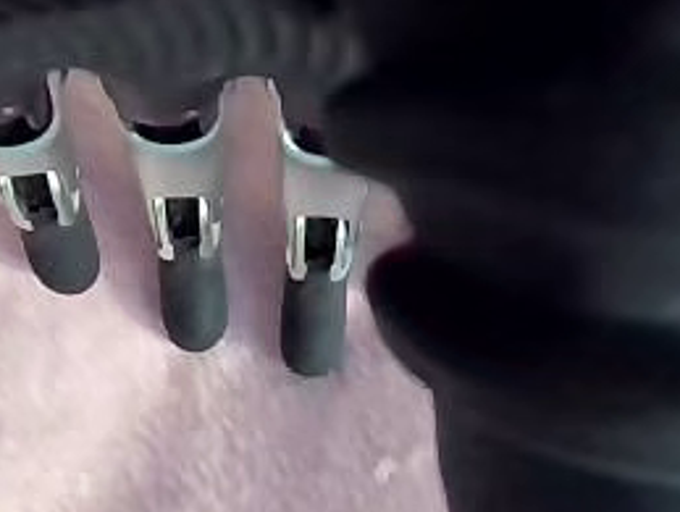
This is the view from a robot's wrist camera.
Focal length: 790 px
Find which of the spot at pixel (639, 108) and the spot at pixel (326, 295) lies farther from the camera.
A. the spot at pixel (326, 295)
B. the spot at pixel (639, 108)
A
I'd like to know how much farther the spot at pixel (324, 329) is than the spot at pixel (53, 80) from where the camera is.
0.031 meters
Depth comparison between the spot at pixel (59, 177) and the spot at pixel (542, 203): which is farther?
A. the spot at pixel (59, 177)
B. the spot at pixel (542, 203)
A
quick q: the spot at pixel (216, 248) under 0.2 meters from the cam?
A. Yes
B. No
A
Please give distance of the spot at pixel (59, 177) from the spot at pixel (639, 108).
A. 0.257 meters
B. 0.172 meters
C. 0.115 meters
C
